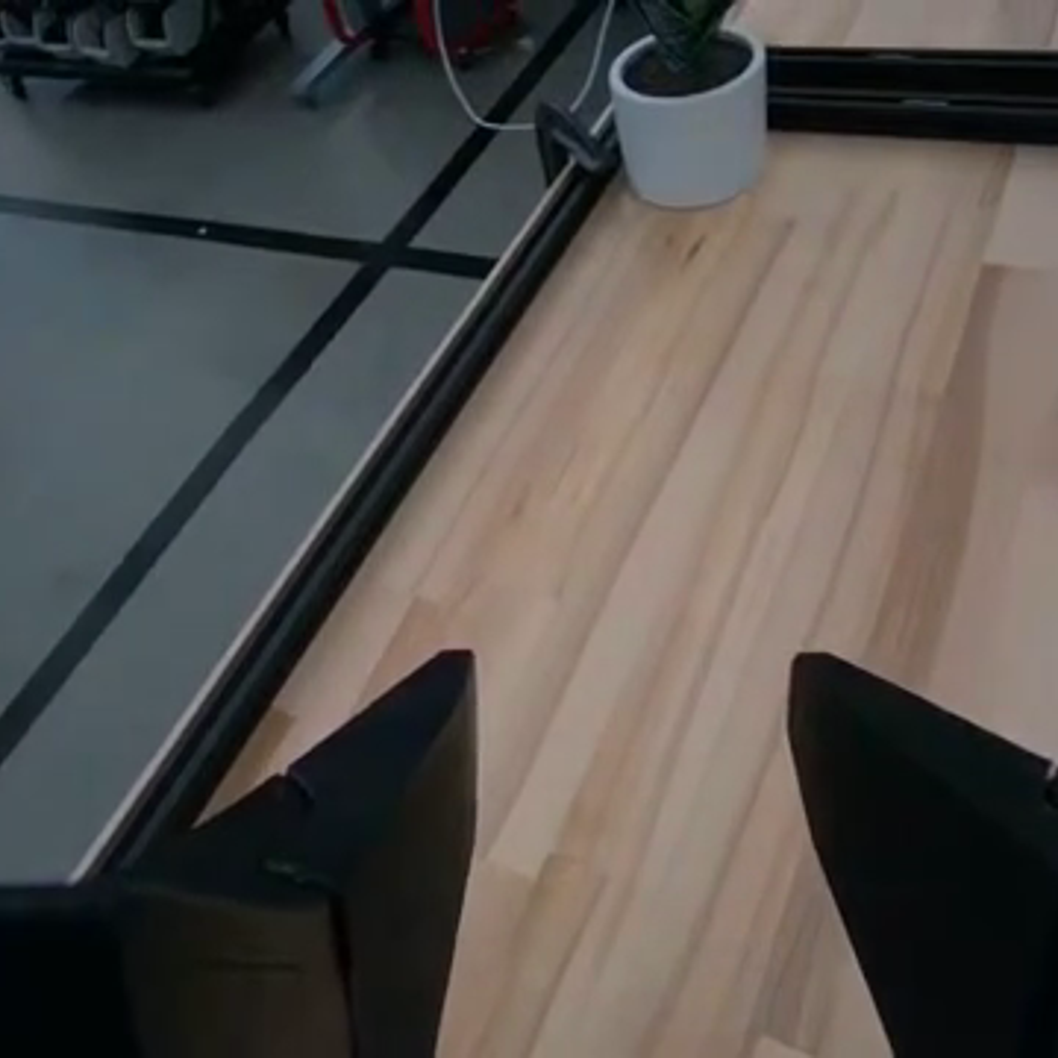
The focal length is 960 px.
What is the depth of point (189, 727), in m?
0.432
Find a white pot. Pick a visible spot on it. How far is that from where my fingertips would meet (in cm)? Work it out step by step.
Where the fingertips would meet: at (640, 704), depth ≈ 11.0 cm
White pot: at (695, 136), depth ≈ 57.3 cm
Ahead = object depth − fingertip depth = 57.3 − 11.0 = 46.3 cm
Right of the fingertips ≈ 7.6 cm
Down from the fingertips ≈ -26.2 cm
Distance = √(ahead² + right² + down²) = √(46.3² + 7.6² + (-26.2)²) = 53.7 cm
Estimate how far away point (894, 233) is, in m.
0.558
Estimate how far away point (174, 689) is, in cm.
151.2
